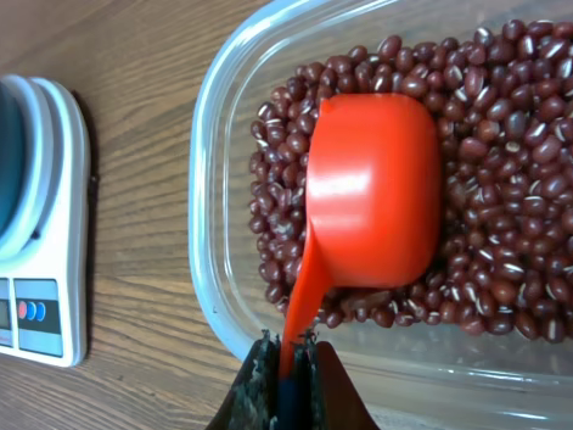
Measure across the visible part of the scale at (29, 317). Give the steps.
Physical size ≈ 21.1 cm
Edges: (27, 359), (32, 77)
Apparent size = √((32 - 27)² + (359 - 77)²) = 282 px
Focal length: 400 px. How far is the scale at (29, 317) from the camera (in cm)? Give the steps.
Depth = focal length × physical size / apparent size = 400 × 21.1 / 282 = 29.9 cm
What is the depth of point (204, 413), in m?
0.218
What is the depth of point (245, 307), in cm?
13.0
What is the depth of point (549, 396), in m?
0.136
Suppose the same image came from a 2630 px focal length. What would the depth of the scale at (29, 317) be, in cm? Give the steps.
Depth = focal length × physical size / apparent size = 2630 × 21.1 / 282 = 196.8 cm
